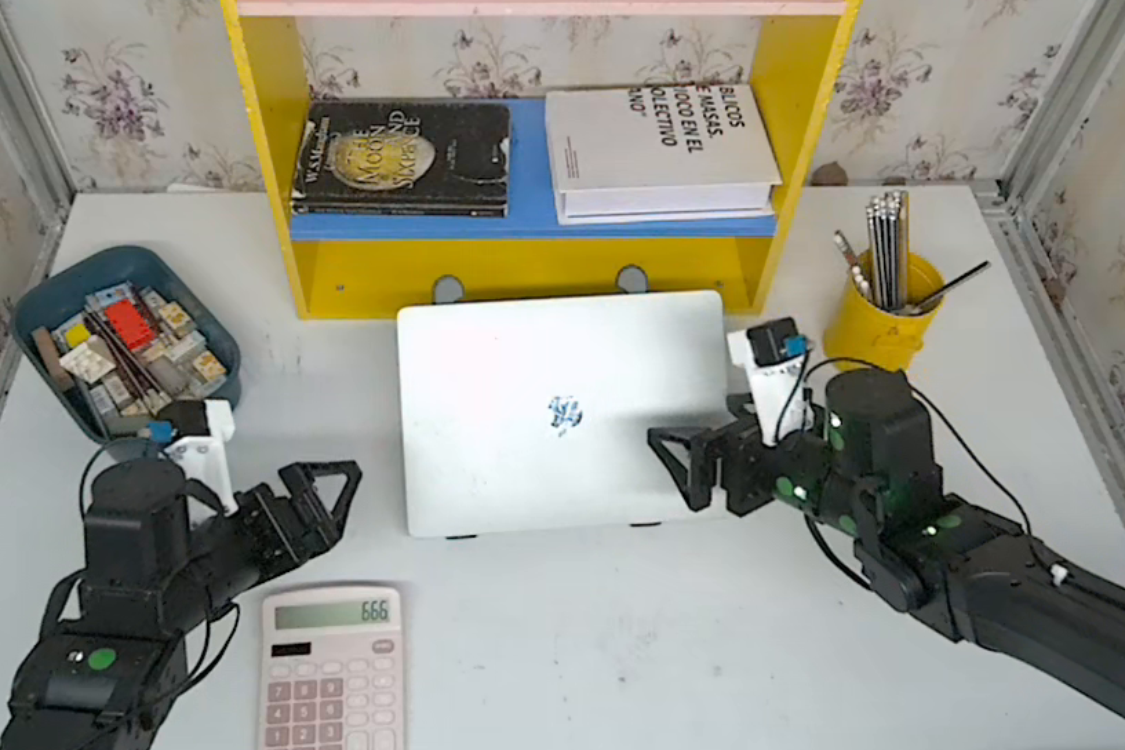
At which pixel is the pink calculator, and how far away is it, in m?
(331, 661), 0.844 m
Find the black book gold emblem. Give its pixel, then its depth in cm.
(356, 157), 104.2 cm
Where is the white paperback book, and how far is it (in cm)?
(611, 155), 101.1 cm
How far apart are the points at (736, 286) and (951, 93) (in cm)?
35.3
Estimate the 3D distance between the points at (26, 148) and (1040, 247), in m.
1.226
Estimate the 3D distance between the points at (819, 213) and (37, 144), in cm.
88.3
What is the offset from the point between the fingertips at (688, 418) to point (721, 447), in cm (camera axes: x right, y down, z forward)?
0.8, 0.9, -9.4
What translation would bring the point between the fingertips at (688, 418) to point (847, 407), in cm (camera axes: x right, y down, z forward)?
7.3, -3.3, -18.8
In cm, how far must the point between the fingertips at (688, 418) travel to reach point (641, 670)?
22.1
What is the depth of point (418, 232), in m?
1.011
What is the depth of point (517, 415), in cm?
92.2
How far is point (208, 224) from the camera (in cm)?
120.6
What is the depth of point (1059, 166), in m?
1.215
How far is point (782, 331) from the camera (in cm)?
75.9
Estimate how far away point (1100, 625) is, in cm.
53.1
